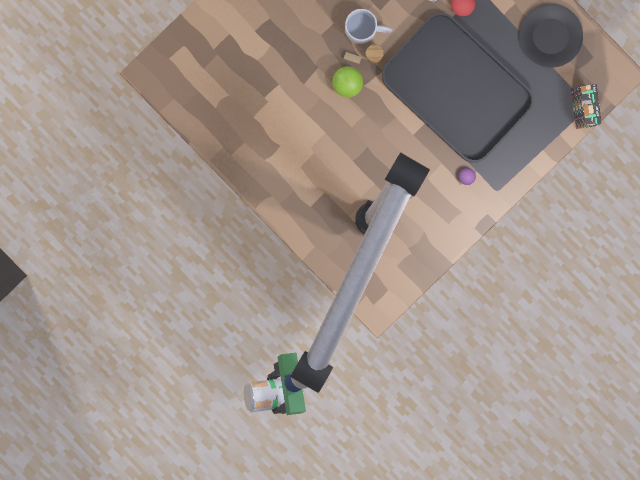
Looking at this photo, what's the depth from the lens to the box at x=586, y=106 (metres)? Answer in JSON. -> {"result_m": 4.71}
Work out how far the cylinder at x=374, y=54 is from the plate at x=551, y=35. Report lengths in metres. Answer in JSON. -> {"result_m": 0.42}
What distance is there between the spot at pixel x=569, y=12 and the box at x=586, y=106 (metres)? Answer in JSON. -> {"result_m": 0.28}
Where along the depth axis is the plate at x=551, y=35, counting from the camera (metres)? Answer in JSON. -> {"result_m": 4.87}
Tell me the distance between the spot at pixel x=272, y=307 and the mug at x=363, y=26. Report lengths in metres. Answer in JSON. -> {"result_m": 0.96}
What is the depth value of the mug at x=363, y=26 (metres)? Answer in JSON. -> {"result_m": 4.87}
